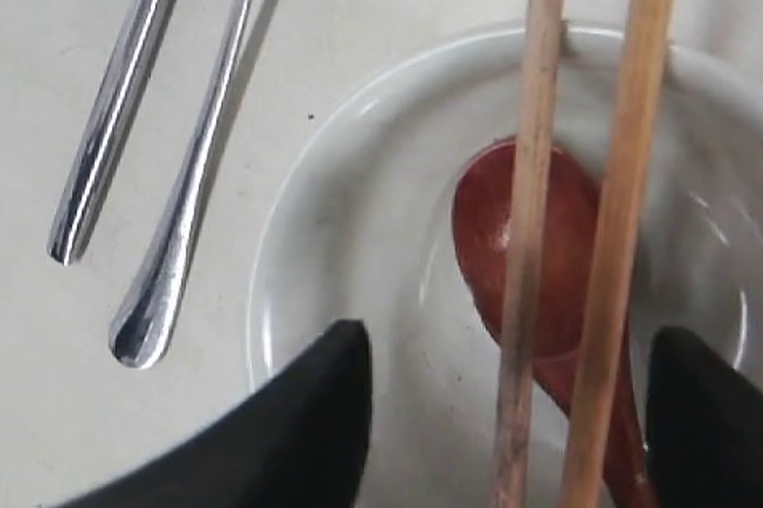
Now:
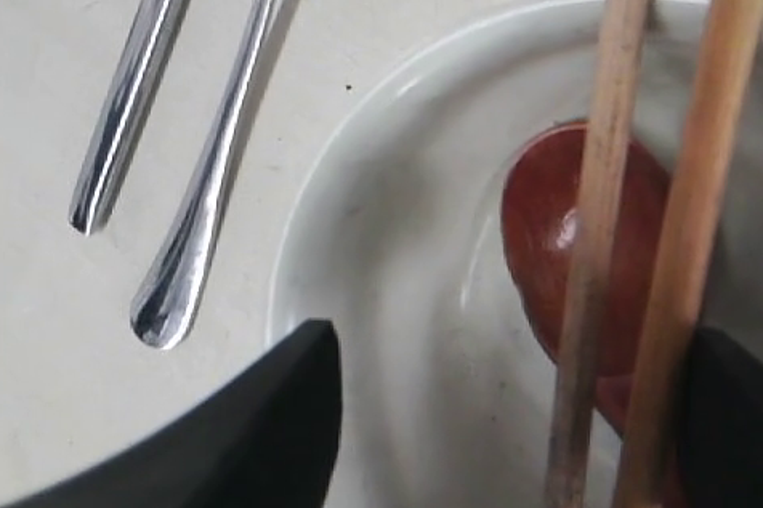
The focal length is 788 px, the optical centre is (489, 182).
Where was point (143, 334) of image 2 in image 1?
[121, 356]
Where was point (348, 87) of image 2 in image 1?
[310, 116]
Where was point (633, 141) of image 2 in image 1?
[560, 151]
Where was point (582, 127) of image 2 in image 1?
[516, 141]
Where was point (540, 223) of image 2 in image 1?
[487, 228]
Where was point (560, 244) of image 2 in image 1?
[503, 244]
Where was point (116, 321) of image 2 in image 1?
[94, 346]
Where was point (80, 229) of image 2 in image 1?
[59, 261]
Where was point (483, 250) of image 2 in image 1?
[437, 257]
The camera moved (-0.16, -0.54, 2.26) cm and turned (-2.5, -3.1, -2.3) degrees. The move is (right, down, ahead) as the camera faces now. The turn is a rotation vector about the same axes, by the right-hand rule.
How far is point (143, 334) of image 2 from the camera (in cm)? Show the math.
Same point in image 1: (121, 356)
Lens distortion: small
Corrected for the turn = (121, 356) rotated by (2.5, 3.1, 2.3) degrees = (169, 303)
Parallax in y = 303 - 334 = -31 px
Pixels from centre = 303 - 182 = 121 px
Depth = (focal length * move down - pixels from centre * move ahead) / parallax = (788 * (-0.54) - 121 * 2.26) / (-31) = (-425.52 - 273.46) / (-31) = -698.98 / (-31) = 22.5 cm
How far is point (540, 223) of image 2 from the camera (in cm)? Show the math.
Same point in image 1: (487, 228)
Lens distortion: small
Corrected for the turn = (487, 228) rotated by (2.5, 3.1, 2.3) degrees = (528, 194)
Parallax in y = 194 - 223 = -29 px
Pixels from centre = 194 - 182 = 12 px
Depth = (focal length * move down - pixels from centre * move ahead) / parallax = (788 * (-0.54) - 12 * 2.26) / (-29) = (-425.52 - 27.12) / (-29) = -452.64 / (-29) = 15.6 cm
